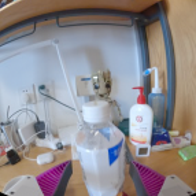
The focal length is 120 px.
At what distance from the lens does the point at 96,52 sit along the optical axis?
0.505 metres

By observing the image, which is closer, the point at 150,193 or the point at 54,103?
the point at 150,193

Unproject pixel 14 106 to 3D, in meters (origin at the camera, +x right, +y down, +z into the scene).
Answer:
(-0.391, 0.024, 0.460)

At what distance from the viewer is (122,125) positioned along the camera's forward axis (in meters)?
0.464

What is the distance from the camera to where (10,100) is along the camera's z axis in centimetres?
45.1

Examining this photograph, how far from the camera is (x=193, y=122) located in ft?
1.005

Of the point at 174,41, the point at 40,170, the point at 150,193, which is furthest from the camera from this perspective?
the point at 174,41

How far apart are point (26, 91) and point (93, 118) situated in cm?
47.2

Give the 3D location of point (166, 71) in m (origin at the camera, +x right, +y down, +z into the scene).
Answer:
(0.275, -0.115, 0.422)

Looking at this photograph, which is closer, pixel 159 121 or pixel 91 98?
pixel 159 121

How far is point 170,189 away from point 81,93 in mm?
440

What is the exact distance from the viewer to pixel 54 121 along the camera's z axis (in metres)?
0.511

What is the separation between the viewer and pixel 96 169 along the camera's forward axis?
10.8 cm

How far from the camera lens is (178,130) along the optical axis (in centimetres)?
38.1

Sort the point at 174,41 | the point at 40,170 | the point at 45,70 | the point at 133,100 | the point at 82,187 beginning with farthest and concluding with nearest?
1. the point at 133,100
2. the point at 45,70
3. the point at 174,41
4. the point at 40,170
5. the point at 82,187

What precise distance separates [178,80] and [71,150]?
0.456 meters

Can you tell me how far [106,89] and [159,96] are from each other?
0.660 ft

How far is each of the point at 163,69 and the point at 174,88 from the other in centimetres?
9.9

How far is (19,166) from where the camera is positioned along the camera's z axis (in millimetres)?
287

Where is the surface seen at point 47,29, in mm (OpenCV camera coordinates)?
(-225, -318, 436)

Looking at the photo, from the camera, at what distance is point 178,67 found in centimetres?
35.6

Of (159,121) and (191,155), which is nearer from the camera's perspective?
(191,155)

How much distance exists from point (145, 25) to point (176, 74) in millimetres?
294
